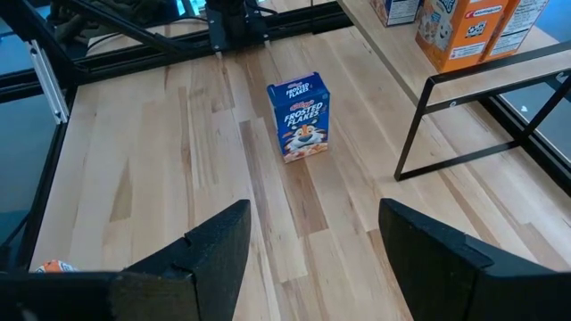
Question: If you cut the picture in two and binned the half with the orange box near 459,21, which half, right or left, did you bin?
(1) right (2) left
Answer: (1)

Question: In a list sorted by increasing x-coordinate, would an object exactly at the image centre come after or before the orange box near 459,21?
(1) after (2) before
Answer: (2)

